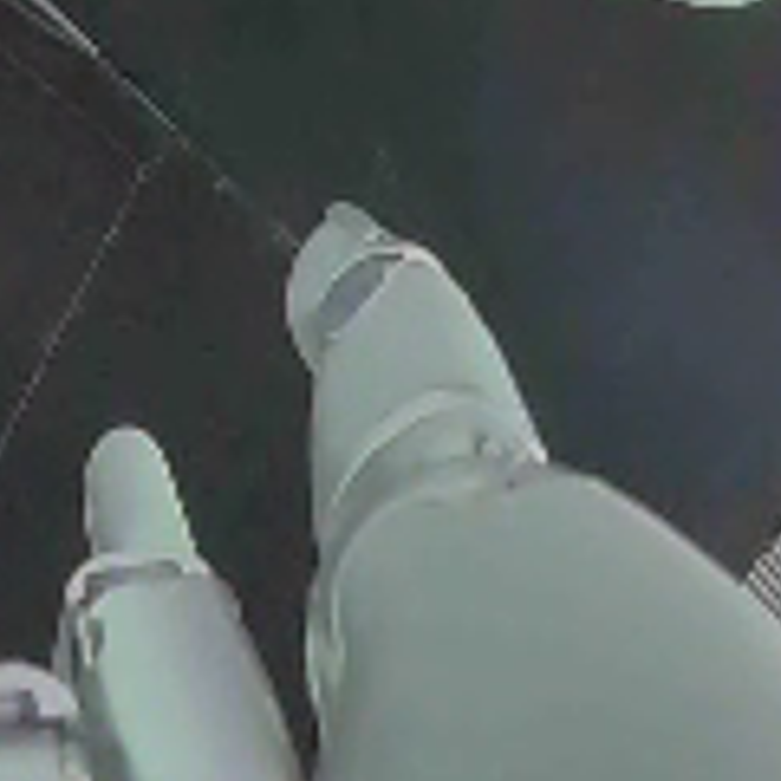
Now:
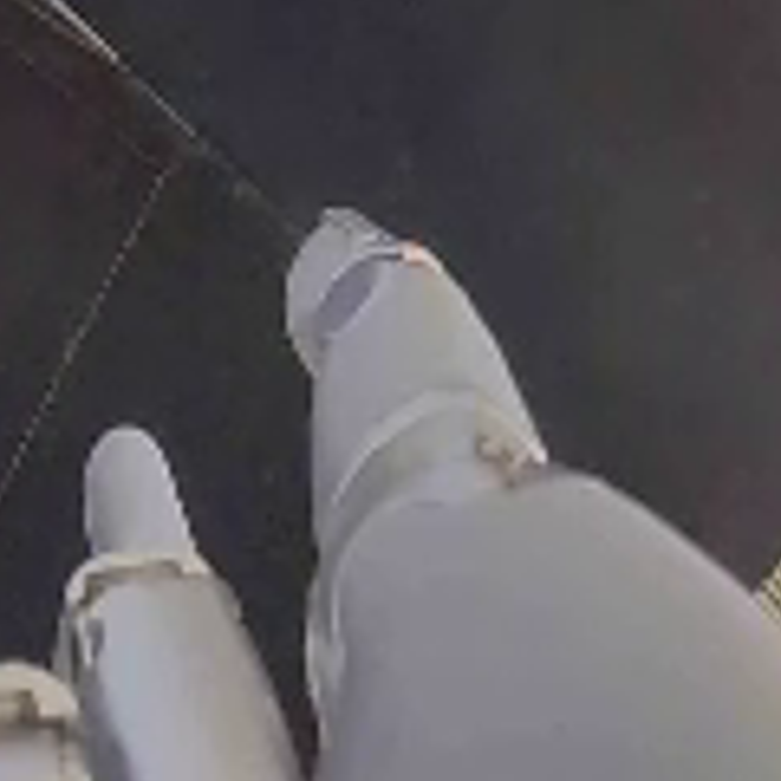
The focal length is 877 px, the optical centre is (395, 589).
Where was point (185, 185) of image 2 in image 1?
[166, 179]
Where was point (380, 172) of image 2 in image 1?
[363, 165]
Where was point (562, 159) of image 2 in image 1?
[545, 152]
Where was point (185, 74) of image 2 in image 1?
[166, 67]
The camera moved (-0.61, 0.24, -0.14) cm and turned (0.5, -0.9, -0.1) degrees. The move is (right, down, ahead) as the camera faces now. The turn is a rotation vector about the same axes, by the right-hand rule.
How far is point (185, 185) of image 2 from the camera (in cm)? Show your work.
In image 1: (166, 179)
Lens distortion: too large to triangulate
Depth by eye ≈ 88.0 cm
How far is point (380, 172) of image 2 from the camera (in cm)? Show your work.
In image 1: (363, 165)
Lens distortion: too large to triangulate
Depth by eye ≈ 96.6 cm
